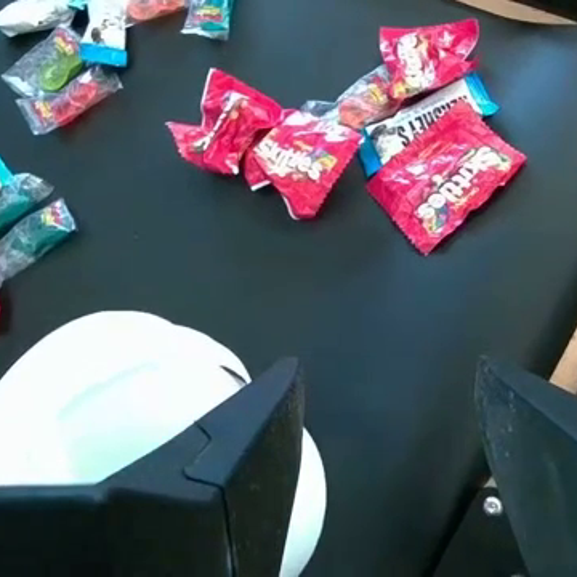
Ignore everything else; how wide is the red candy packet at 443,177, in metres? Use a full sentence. For the red candy packet at 443,177, the width is 0.081 m.
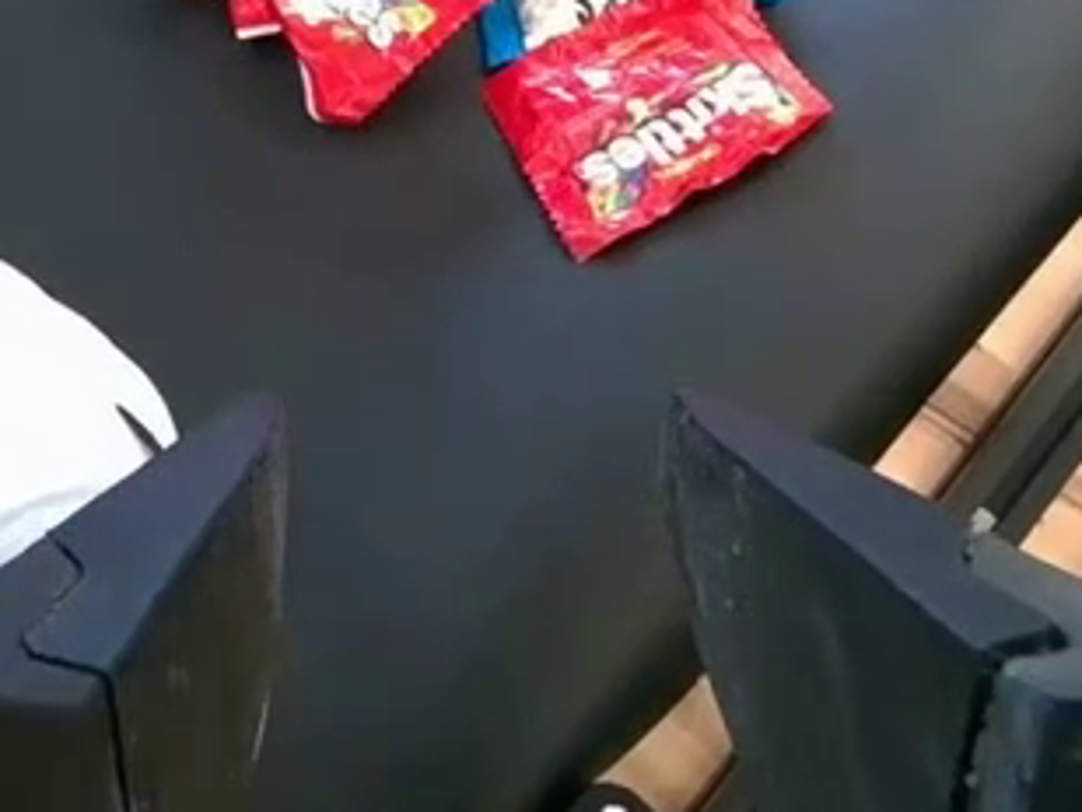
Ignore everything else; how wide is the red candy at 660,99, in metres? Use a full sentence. For the red candy at 660,99, the width is 0.083 m.
